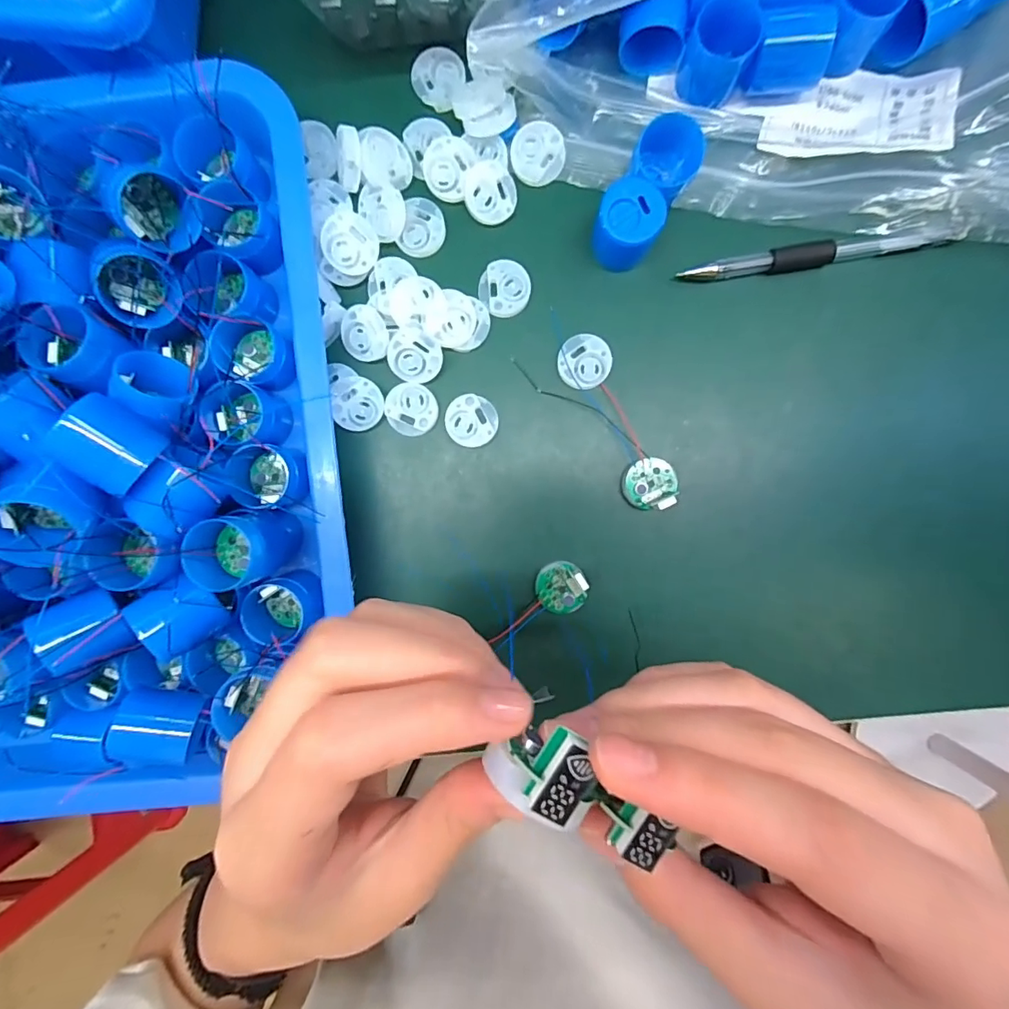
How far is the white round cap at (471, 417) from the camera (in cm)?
25.3
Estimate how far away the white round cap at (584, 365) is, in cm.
24.9
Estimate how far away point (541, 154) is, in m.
0.24
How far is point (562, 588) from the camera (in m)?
0.25
